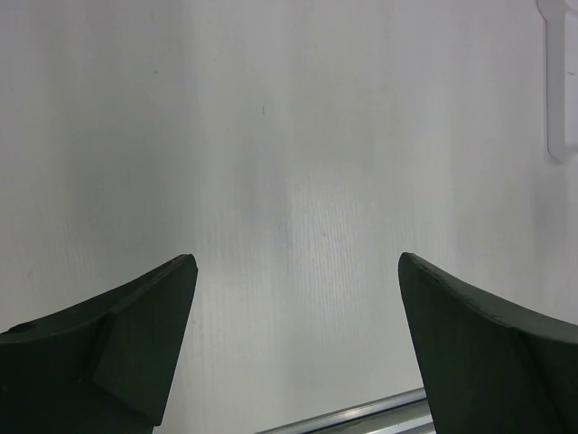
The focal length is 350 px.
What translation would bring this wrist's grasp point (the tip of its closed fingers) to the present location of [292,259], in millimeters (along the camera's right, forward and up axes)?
(-2, 155, -16)

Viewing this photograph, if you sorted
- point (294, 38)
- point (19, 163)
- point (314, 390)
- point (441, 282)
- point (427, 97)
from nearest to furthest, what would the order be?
point (441, 282) → point (19, 163) → point (294, 38) → point (314, 390) → point (427, 97)

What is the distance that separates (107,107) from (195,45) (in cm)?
8.1

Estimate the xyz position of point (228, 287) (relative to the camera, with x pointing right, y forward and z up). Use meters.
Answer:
(-0.053, 0.288, -0.057)

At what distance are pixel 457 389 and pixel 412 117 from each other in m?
0.287

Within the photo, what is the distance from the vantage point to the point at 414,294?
0.129 metres

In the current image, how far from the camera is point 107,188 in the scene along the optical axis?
25.6 centimetres

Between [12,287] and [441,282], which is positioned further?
[12,287]

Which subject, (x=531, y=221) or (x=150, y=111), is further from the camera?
(x=531, y=221)

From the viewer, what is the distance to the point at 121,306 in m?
0.090

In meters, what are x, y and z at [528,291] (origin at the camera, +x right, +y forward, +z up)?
(0.266, 0.394, -0.084)

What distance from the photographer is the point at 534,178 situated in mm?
389

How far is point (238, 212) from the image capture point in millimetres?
287

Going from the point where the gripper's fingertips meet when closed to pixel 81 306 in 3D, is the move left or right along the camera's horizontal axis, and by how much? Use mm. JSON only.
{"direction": "left", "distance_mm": 56}

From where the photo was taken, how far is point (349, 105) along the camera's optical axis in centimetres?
31.4

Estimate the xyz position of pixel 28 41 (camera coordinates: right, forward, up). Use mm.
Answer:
(-180, 237, 119)

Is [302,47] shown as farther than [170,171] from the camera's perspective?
Yes

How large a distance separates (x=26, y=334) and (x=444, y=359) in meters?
0.104

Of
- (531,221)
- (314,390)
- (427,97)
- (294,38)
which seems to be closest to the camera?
(294,38)

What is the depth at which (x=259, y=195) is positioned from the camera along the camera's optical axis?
0.292 m

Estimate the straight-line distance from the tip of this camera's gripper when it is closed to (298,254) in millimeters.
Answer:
157

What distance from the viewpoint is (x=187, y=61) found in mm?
269

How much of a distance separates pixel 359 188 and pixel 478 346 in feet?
0.803

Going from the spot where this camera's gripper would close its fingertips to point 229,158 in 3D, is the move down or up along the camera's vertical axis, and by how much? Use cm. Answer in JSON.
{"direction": "up", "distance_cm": 6.6}

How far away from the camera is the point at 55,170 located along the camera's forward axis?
0.245 metres

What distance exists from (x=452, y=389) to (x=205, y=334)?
224mm

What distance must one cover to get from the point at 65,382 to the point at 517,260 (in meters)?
0.432
